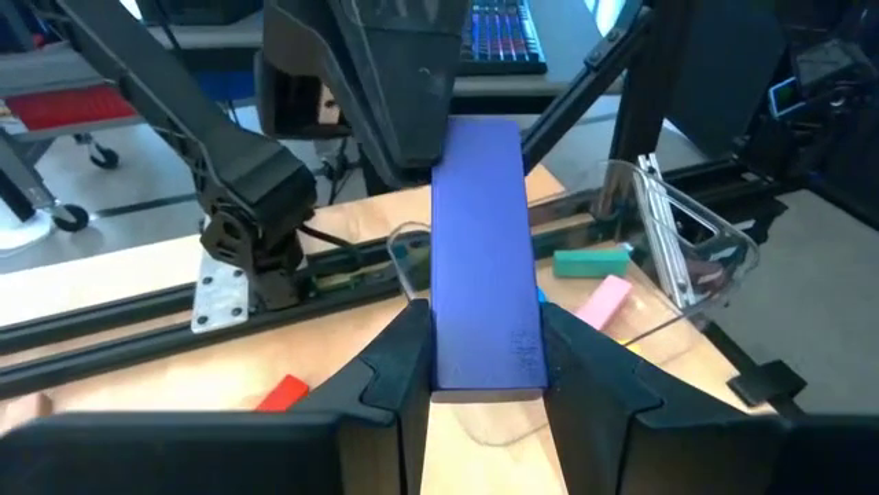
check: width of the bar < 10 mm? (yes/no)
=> No
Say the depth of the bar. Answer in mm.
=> 103 mm
